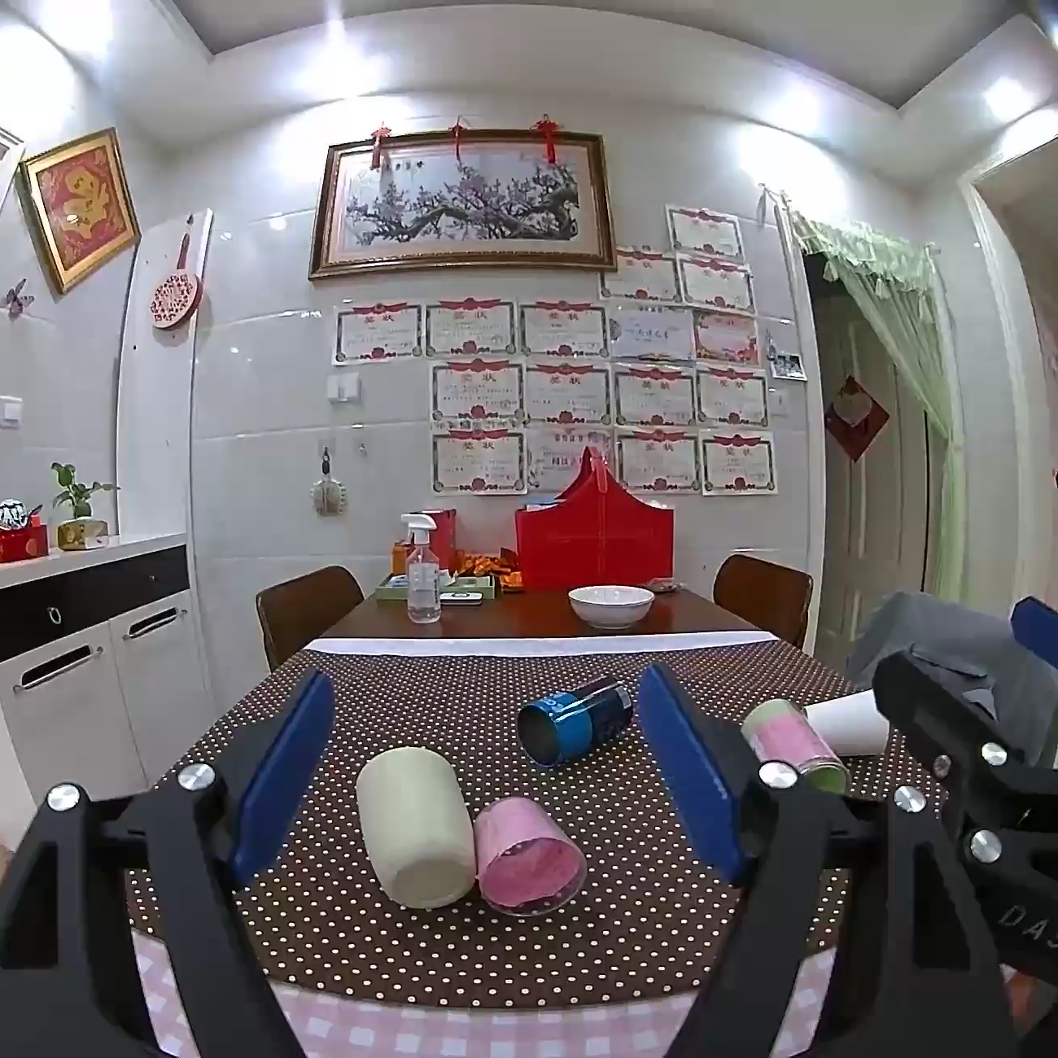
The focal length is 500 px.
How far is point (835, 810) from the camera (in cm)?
6.5
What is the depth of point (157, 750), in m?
1.198
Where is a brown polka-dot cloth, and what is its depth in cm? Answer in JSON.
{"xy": [399, 937], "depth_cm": 23.7}
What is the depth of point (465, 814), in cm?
30.3
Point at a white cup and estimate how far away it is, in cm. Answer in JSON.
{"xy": [850, 723], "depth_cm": 36.7}
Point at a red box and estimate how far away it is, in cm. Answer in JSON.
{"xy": [594, 538], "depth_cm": 128.2}
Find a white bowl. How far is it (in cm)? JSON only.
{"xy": [612, 605], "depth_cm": 90.4}
